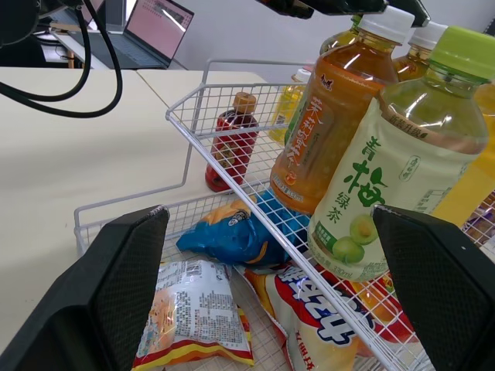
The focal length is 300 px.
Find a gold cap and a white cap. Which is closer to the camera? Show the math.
Gold cap: pixel (244, 100), depth ≈ 40.6 cm
White cap: pixel (392, 25), depth ≈ 17.9 cm
Compare the depths: 17.9 < 40.6
Answer: white cap
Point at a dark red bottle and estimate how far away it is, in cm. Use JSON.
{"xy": [230, 150], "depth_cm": 39.7}
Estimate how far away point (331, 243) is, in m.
0.20
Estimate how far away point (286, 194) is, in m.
0.24
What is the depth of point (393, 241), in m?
0.09
